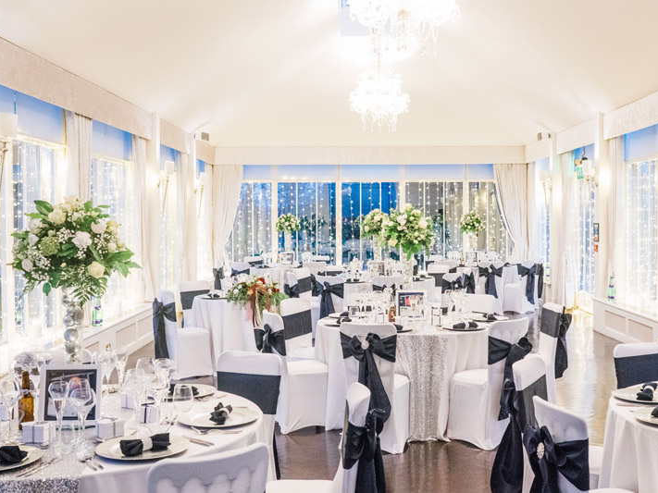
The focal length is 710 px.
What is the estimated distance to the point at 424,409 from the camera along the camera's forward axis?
5.48 metres

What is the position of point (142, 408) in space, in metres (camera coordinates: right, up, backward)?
(-0.81, -0.70, -3.05)

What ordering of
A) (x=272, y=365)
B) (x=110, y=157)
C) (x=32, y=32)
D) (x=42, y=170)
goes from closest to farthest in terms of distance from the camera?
(x=272, y=365) → (x=32, y=32) → (x=42, y=170) → (x=110, y=157)

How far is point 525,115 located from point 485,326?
8.82 meters

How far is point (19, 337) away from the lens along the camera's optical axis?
7112 millimetres

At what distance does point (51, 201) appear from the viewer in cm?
779

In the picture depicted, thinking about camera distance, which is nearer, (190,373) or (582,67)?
(190,373)

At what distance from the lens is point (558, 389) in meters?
6.99

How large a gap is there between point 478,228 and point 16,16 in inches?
431

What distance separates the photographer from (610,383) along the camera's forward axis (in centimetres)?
719

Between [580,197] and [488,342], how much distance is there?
332 inches

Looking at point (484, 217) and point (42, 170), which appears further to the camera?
point (484, 217)

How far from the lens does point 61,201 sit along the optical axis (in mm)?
8000

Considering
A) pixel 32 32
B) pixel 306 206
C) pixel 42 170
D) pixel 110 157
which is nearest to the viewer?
pixel 32 32

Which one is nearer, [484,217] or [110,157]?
[110,157]

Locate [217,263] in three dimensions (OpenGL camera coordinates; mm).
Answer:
(-2449, -364, -15413)

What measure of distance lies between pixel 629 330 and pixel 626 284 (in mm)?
1594

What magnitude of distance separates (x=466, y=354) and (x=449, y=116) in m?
10.0

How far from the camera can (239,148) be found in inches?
626

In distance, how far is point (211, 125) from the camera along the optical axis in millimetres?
14210

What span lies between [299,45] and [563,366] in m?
7.55

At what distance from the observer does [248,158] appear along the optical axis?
15.9 metres

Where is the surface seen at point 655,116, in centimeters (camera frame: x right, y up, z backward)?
(412, 165, -895)
